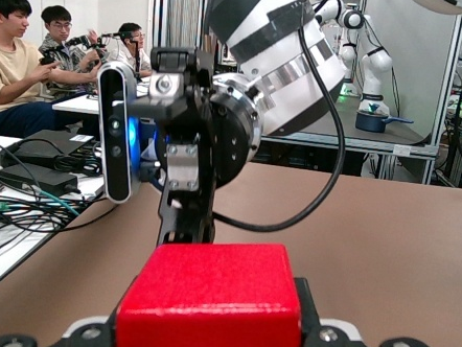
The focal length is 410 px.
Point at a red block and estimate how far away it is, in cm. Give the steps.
Location: (208, 317)
Edges: (117, 317), (299, 317)
Size in the image = 299 − 117 = 182 px
Actual size ≈ 4.9 cm
Depth = focal length × actual size ÷ size in the image = 410 × 4.9 ÷ 182 = 11.0 cm
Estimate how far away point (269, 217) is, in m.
1.013
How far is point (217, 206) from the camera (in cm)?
105.7
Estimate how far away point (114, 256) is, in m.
0.775
